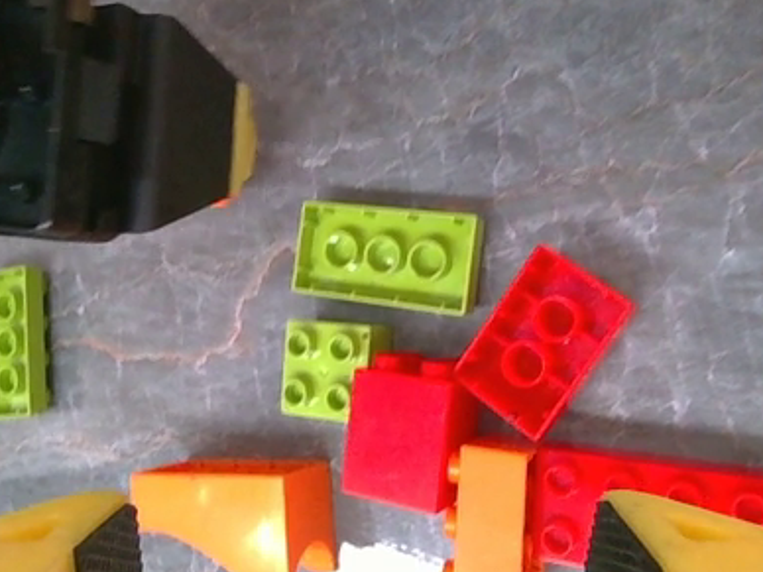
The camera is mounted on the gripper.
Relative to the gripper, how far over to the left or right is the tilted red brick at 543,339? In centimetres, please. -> Right 5.2 centimetres.
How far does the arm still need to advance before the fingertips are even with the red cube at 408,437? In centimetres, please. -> 10.9 centimetres.
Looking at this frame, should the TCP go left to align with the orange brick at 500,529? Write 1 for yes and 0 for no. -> 0
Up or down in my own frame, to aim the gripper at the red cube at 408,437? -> Down.
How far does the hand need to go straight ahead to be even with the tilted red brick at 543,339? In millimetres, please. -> 118 millimetres.
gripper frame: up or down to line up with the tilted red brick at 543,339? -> Down.
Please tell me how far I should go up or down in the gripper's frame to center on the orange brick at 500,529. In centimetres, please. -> Down 9.2 centimetres.
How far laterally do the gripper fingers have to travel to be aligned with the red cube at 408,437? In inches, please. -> Right 0.5 inches.
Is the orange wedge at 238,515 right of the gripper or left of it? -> Left.
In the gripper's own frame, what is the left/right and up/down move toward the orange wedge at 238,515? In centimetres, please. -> Left 4.0 centimetres, down 11.7 centimetres.
